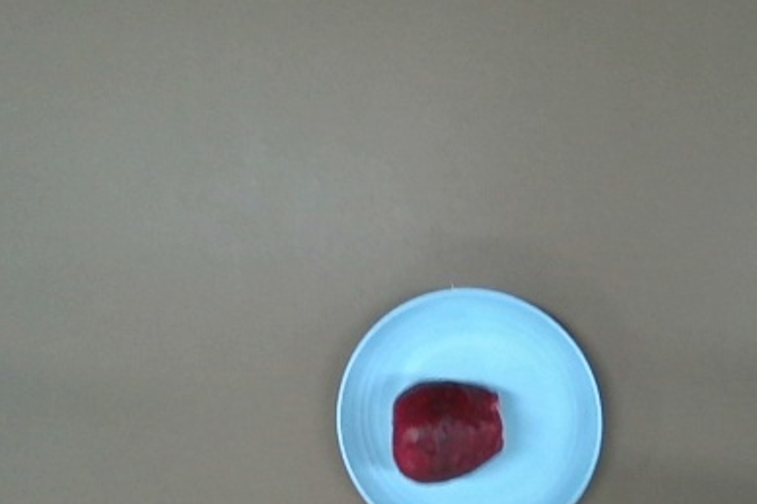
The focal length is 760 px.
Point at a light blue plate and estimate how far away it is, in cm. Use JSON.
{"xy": [489, 339], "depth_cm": 57.3}
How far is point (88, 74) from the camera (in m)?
0.595
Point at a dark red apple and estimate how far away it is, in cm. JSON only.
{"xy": [446, 421], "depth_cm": 51.6}
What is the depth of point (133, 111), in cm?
59.3
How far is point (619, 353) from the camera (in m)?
0.568
